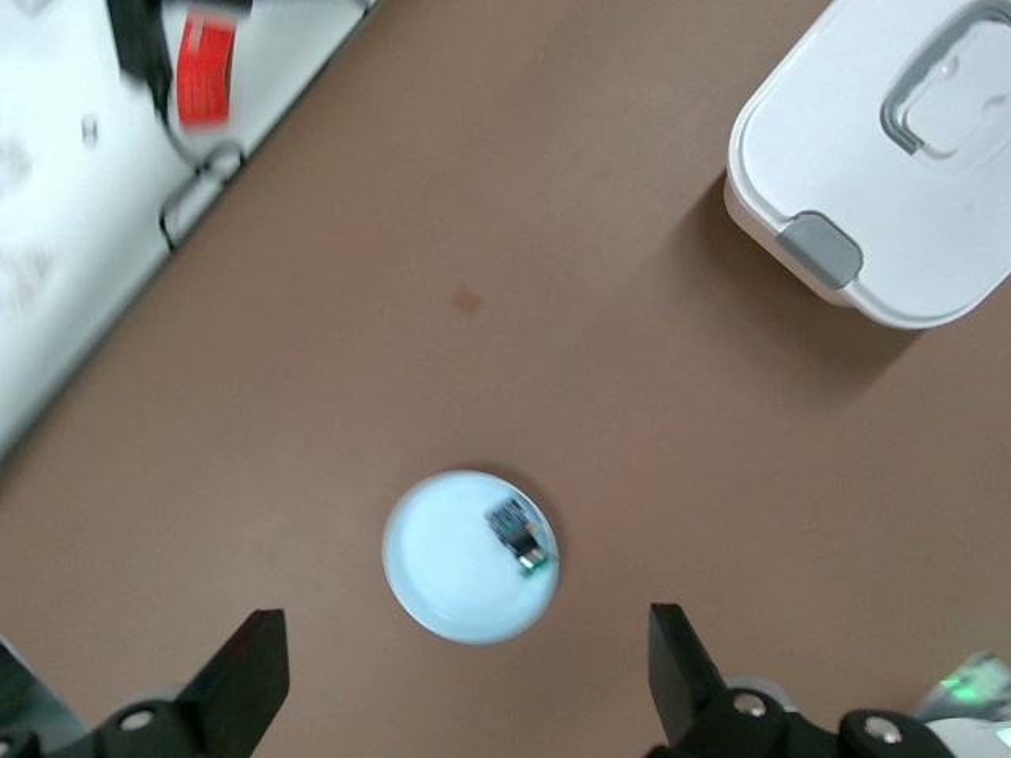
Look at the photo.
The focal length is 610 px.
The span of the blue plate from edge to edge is 7.6 in.
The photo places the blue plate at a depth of 26.6 in.
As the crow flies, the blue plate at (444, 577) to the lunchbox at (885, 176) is 22.0 in.
